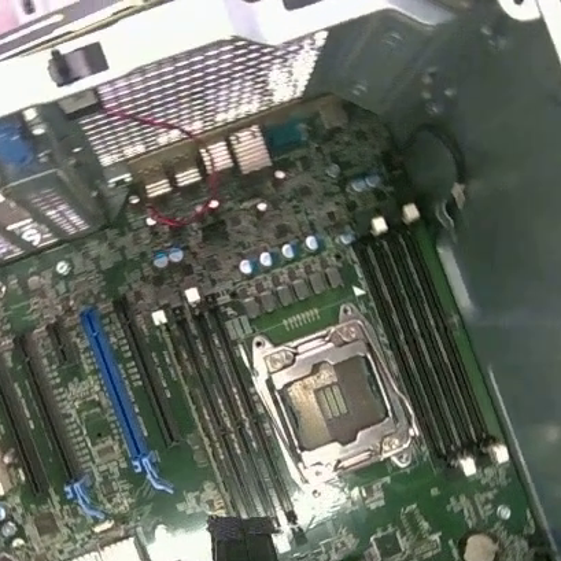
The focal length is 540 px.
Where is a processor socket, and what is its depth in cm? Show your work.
Position in the image: (331, 394)
Endpoints: (308, 337), (360, 466)
Span in pixels = sqrt((360 - 308)**2 + (466 - 337)**2) = 139 px
Real span ~ 8.2 cm
Distance = focal length * real span / span in pixels = 540 * 8.2 / 139 = 31.9 cm
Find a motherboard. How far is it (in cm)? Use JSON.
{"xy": [264, 360], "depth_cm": 31.8}
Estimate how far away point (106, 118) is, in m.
0.228
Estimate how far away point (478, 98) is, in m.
0.236
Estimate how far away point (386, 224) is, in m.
0.308
